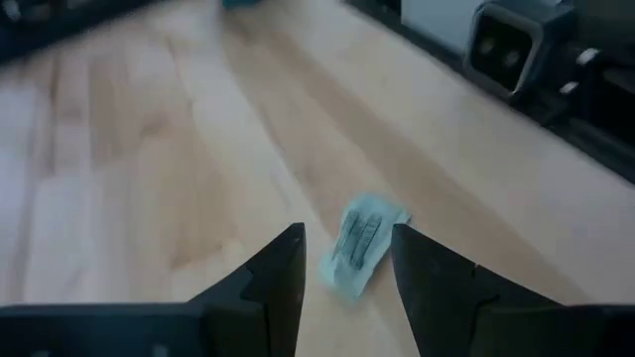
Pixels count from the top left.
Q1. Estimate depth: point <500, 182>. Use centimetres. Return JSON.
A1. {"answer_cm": 17.2}

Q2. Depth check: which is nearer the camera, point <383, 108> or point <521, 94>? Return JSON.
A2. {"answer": "point <521, 94>"}

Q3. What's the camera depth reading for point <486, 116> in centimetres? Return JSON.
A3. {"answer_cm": 20.2}

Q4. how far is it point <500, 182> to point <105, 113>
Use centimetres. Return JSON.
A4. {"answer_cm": 32.8}

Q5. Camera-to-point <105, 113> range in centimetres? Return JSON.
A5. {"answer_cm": 29.6}

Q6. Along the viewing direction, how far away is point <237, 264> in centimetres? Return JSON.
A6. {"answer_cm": 17.6}

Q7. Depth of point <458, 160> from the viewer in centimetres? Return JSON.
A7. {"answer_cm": 18.7}

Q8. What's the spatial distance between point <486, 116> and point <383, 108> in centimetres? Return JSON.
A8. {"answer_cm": 6.6}

